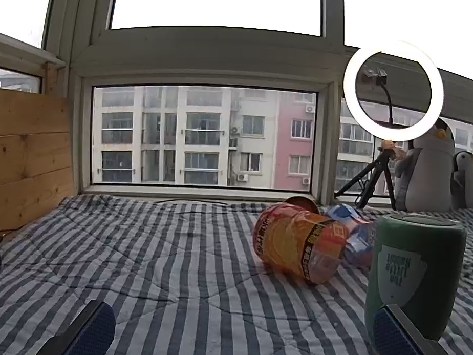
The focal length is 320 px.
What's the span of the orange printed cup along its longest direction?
5 inches.
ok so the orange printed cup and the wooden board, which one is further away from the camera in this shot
The wooden board.
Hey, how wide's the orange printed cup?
3 inches.
